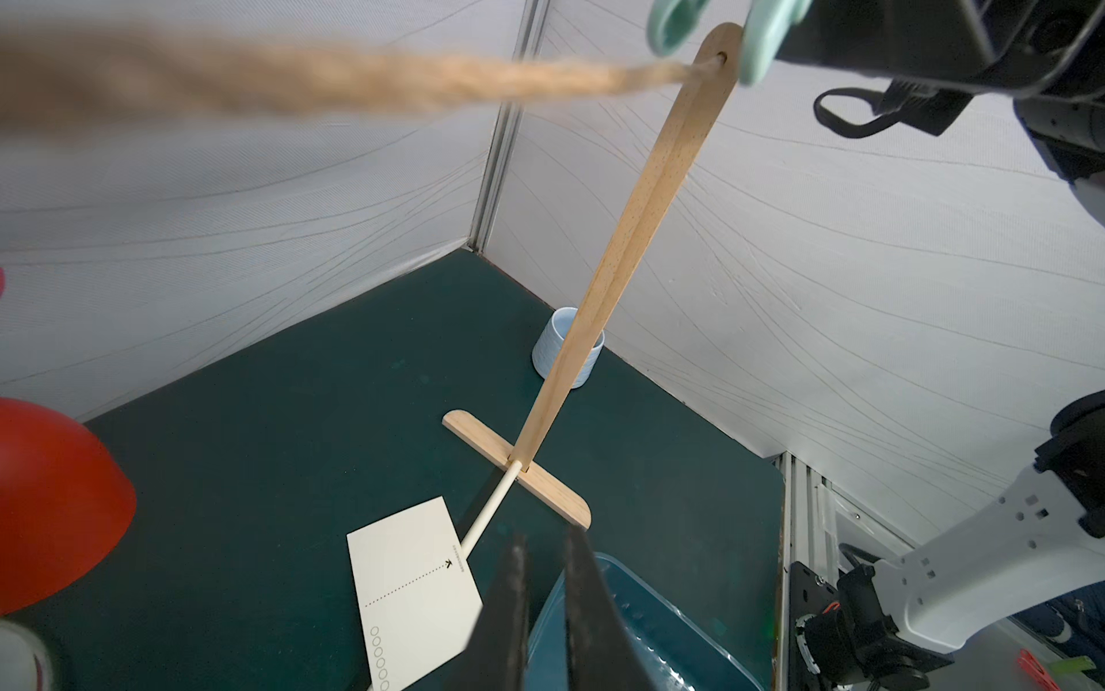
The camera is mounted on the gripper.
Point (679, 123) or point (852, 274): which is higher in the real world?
point (679, 123)
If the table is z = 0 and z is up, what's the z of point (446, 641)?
2.5 cm
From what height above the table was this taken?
45.1 cm
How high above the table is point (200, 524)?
0.0 cm
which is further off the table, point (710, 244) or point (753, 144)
point (753, 144)
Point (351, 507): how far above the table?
0.0 cm
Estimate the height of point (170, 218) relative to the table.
18.5 cm
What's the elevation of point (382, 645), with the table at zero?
1.6 cm
